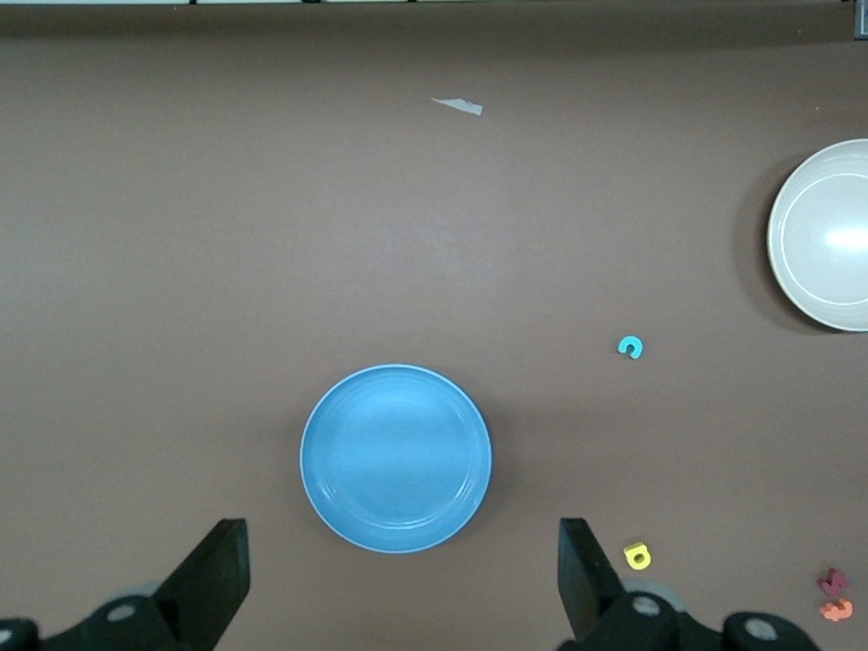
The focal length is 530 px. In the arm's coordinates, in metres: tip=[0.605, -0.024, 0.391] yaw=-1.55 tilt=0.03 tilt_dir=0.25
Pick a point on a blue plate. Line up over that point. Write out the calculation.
Blue plate: at (395, 457)
Spot straight below the gripper: (431, 367)
Gap right in the image ≈ -0.041 m
Gap up in the image ≈ -0.095 m
Image right, in the arm's axes = (cos(yaw), sin(yaw)) = (cos(-1.55), sin(-1.55)) = (0.021, -1.000)
Image up, in the arm's axes = (-sin(yaw), cos(yaw)) = (1.000, 0.021)
Move = gap right * image right + gap up * image up = -0.041 * (0.021, -1.000) + (-0.095) * (1.000, 0.021) = (-0.096, 0.039) m
Goal = tip + move = (0.605, -0.024) + (-0.096, 0.039) = (0.509, 0.015) m
Length of the move = sqrt((-0.096)^2 + 0.039^2) = 0.104 m
Lined up before the move (within 0.02 m)? 0.104 >= 0.02, so no
